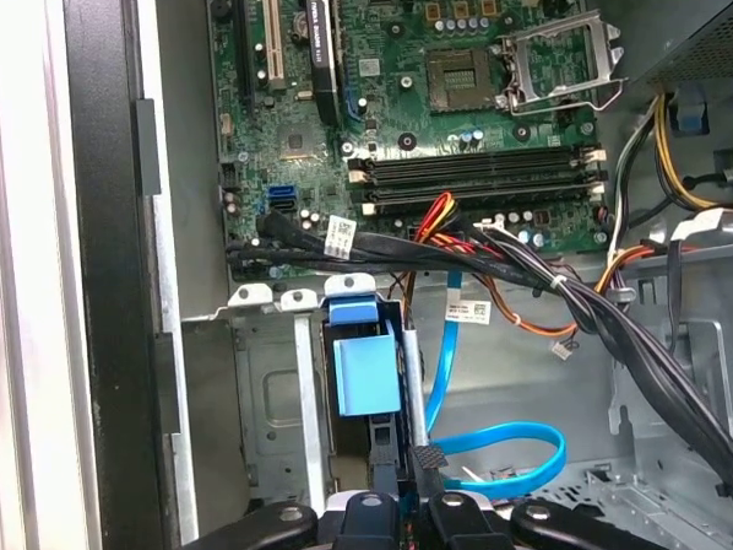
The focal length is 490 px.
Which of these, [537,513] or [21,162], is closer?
[537,513]

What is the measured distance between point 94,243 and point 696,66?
311mm

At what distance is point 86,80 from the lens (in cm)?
15.2

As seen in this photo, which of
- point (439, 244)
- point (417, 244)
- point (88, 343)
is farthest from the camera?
point (439, 244)

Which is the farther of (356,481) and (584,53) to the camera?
(584,53)

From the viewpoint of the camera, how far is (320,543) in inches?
3.98

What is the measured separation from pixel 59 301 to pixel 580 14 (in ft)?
1.116

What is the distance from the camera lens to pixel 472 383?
32.0 cm

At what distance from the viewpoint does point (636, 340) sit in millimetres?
217

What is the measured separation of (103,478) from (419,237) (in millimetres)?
169

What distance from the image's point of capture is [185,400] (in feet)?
0.508

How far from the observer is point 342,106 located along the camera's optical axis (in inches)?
11.28

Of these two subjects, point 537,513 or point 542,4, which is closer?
point 537,513

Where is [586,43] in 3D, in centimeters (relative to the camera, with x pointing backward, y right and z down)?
(-30.9, 14.1, -14.8)

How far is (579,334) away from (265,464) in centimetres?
22.1

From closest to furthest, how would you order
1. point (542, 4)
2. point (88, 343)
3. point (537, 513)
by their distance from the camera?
1. point (537, 513)
2. point (88, 343)
3. point (542, 4)

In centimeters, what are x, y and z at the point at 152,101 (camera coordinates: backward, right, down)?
(-15.8, -6.9, -5.6)

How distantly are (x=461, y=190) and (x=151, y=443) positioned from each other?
222mm

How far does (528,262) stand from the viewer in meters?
0.249

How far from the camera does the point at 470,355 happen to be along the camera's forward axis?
321 millimetres

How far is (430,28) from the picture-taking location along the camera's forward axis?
0.317 meters

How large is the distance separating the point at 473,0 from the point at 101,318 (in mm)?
298

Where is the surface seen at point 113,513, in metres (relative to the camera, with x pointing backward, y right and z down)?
(-0.145, -0.076, 0.072)
